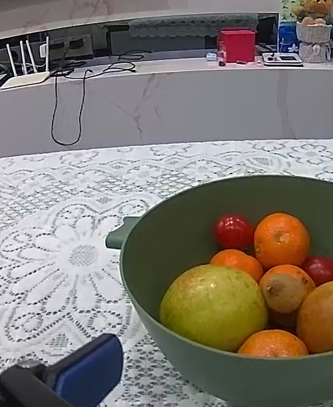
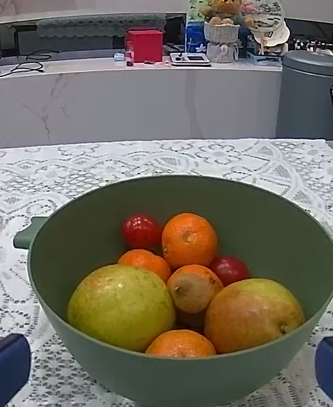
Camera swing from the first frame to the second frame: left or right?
Right
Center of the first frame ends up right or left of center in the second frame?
Left
